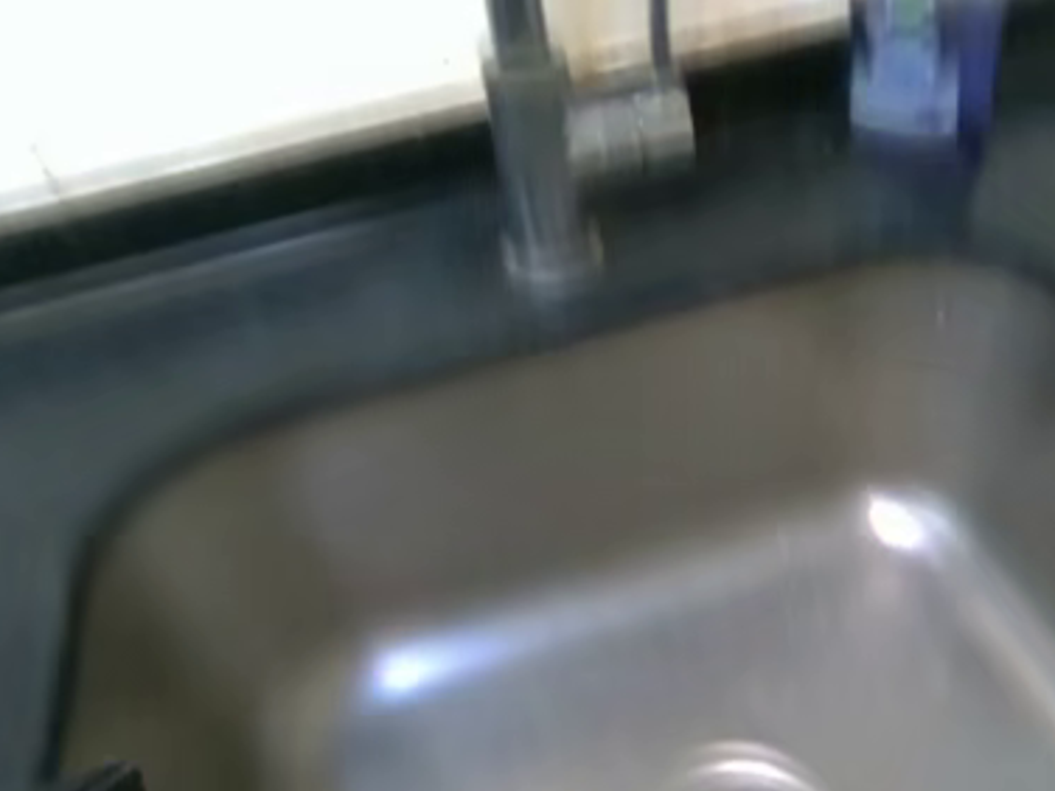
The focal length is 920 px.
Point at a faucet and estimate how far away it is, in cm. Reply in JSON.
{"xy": [570, 138], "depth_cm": 41.8}
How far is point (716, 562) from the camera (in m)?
0.538
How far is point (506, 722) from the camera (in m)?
0.489
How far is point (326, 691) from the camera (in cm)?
48.7
